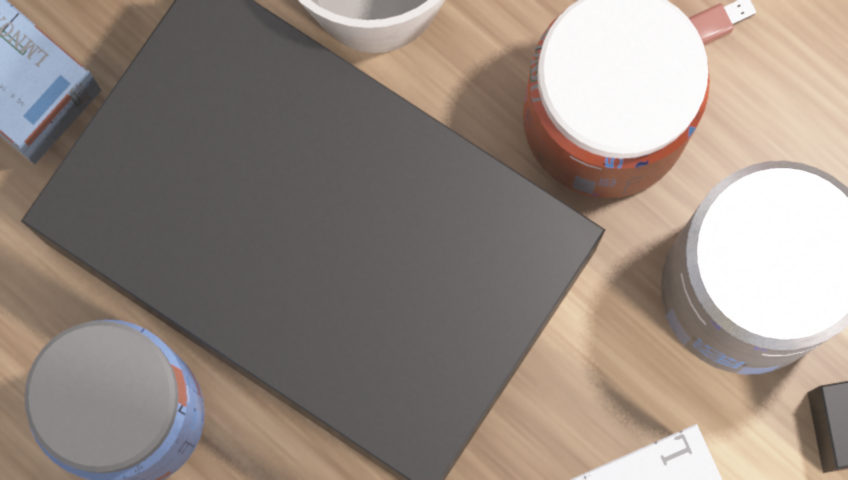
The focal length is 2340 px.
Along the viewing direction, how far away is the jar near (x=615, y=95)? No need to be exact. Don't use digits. ninety-two centimetres
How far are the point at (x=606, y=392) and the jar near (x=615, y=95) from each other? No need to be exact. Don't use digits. fifteen centimetres
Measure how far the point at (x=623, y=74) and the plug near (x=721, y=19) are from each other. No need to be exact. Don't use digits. eleven centimetres
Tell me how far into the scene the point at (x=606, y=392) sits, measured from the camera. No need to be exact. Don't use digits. one hundred centimetres
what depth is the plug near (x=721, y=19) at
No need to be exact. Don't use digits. one hundred one centimetres
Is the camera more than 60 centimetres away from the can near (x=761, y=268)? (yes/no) yes
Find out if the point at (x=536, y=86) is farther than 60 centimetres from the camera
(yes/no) yes
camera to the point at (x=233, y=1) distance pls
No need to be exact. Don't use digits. ninety-six centimetres
